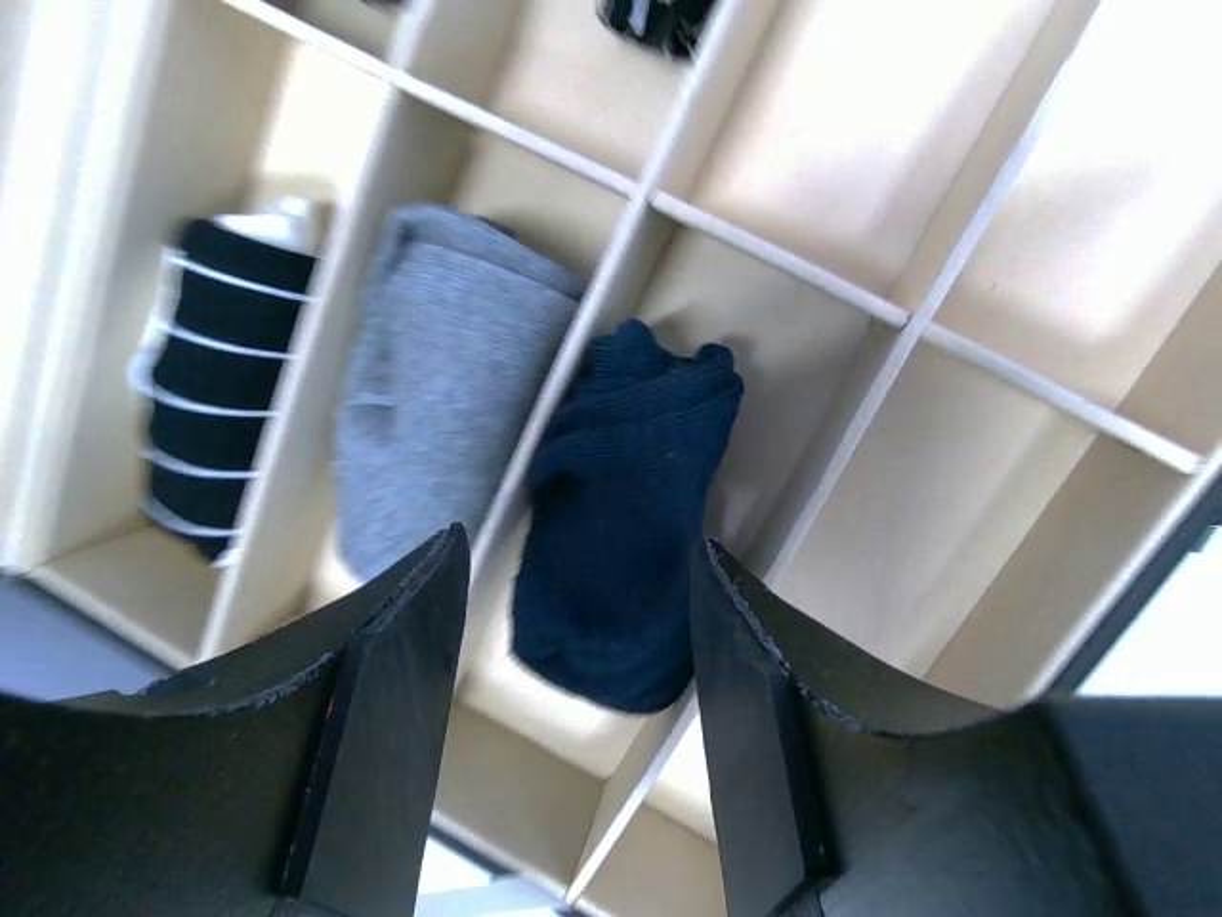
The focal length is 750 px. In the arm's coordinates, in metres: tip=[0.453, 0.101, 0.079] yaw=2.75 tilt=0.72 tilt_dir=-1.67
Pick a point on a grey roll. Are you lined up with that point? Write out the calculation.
Grey roll: at (468, 310)
Spot straight below the gripper: (595, 534)
Error right in the picture ≈ -0.027 m
Error up in the picture ≈ 0.047 m
Picture right, in the arm's axes = (cos(yaw), sin(yaw)) = (cos(2.75), sin(2.75)) = (-0.924, 0.382)
Picture up, in the arm's axes = (-sin(yaw), cos(yaw)) = (-0.382, -0.924)
Move = error right × picture right + error up × picture up = -0.027 × (-0.924, 0.382) + 0.047 × (-0.382, -0.924) = (0.007, -0.054) m
New position = tip + move = (0.453, 0.101) + (0.007, -0.054) = (0.460, 0.047) m
Length of the move = √(0.007² + (-0.054)²) = 0.054 m
Lined up (within 0.02 m)? 0.054 ≥ 0.02, so no
